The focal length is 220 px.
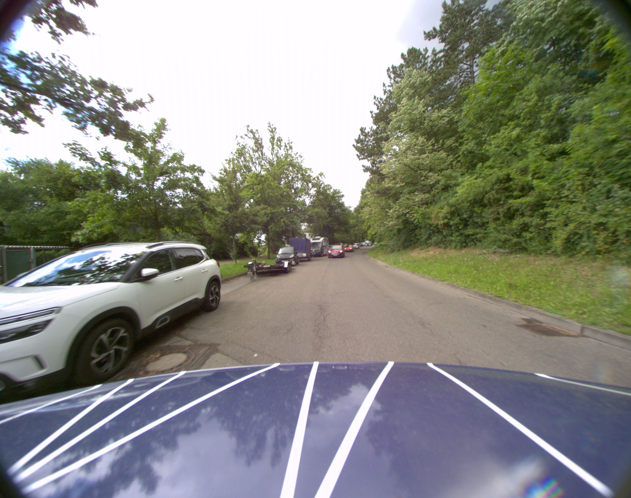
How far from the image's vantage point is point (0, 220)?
13404 mm

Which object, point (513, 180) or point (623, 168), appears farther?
point (513, 180)

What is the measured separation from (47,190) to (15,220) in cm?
277

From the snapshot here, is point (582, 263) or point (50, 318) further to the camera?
point (582, 263)

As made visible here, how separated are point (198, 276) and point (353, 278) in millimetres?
6375

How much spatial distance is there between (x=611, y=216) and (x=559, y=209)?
48.1 inches

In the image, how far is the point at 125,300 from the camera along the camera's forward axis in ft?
9.82

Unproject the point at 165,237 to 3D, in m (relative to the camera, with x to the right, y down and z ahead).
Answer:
(-13.97, -1.26, 20.45)

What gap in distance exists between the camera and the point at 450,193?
12.2m

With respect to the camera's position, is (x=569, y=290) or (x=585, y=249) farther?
(x=585, y=249)

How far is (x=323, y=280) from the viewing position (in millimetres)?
9233

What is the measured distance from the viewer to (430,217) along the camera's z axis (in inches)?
574

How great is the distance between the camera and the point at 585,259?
18.1 ft

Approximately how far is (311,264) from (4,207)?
20.3 meters

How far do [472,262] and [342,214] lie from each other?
40394mm

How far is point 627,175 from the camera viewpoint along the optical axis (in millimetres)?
4893

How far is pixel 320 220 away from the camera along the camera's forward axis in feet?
137

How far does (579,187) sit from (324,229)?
43.2 meters

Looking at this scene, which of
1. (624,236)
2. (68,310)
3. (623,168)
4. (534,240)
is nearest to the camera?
(68,310)

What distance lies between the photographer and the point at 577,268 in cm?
520

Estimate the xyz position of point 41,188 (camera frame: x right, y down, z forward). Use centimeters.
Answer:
(-1903, -432, 1530)

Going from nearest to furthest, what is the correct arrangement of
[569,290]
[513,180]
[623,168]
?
[569,290]
[623,168]
[513,180]

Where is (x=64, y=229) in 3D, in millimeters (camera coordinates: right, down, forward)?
(-17386, -1522, 15284)
